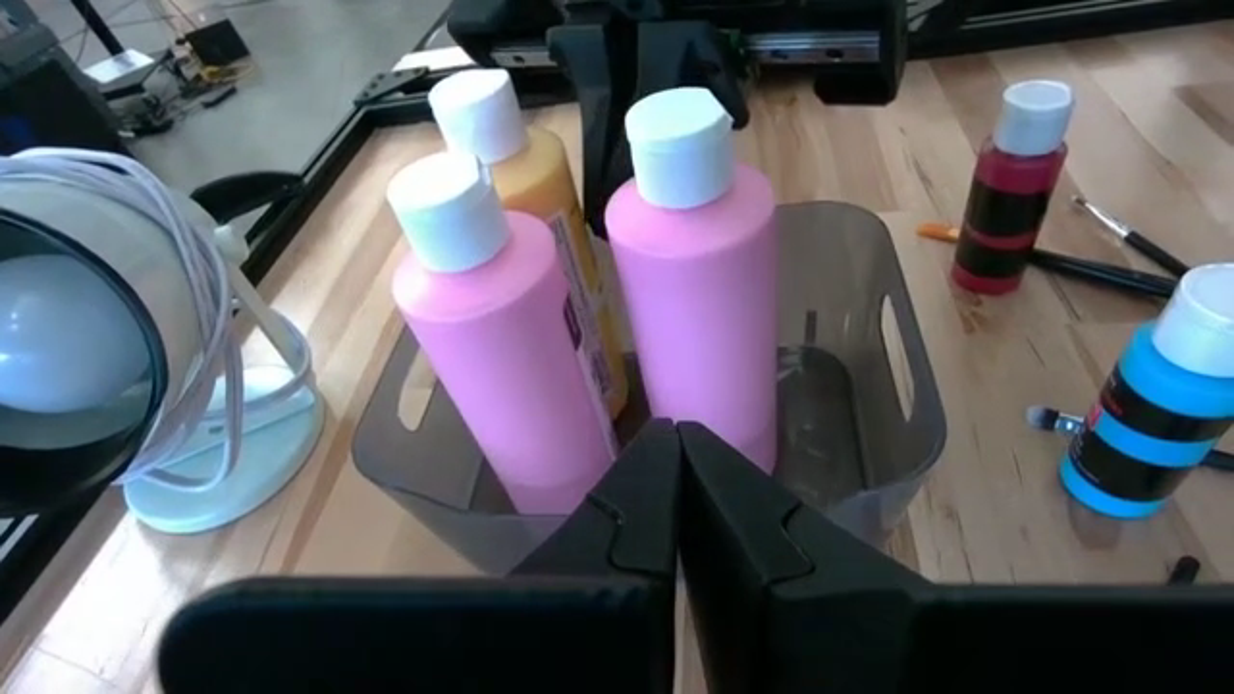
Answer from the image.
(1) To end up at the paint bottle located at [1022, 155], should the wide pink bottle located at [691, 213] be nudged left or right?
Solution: right
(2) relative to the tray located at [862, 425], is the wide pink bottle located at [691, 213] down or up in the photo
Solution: up
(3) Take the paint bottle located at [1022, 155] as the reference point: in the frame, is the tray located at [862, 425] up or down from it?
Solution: down
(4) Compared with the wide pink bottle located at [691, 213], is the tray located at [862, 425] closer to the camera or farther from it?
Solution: farther
